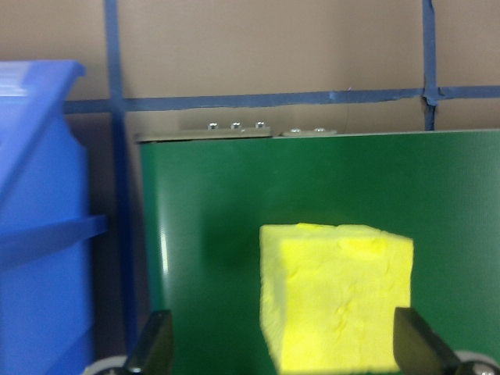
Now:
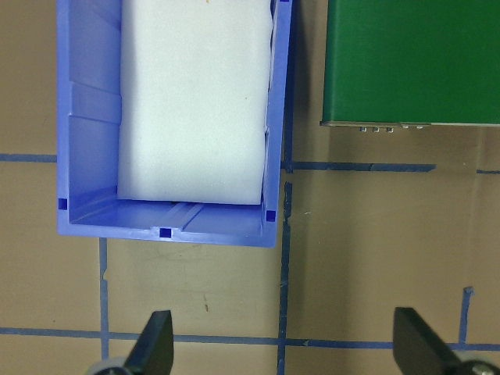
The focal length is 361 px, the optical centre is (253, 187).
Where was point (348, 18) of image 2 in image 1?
[181, 212]
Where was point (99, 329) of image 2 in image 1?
out of view
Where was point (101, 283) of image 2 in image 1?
out of view
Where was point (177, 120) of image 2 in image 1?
out of view
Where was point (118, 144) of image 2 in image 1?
out of view
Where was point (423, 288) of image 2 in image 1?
out of view
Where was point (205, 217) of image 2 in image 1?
out of view
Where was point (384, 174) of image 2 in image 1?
out of view
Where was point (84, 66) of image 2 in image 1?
out of view
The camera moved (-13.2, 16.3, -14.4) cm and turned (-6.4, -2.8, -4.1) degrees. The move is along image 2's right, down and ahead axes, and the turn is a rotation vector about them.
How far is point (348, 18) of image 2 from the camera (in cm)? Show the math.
Match in image 1: (181, 212)
Lens distortion: small
Without the rotation = (181, 212) rotated by (6.4, 2.8, 4.1) degrees = (199, 167)
Shift in x = 199 - 348 = -149 px
Pixels from centre = 199 - 253 = -54 px
Depth = (focal length * move right - pixels from centre * move ahead) / shift = (361 * (-13.2) - (-54) * (-14.4)) / (-149) = (-4765.2 - 777.6) / (-149) = -5542.8 / (-149) = 37.2 cm
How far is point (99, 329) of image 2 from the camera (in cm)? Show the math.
Match in image 1: out of view, so can't triangulate
Depth by eye: about 49.8 cm
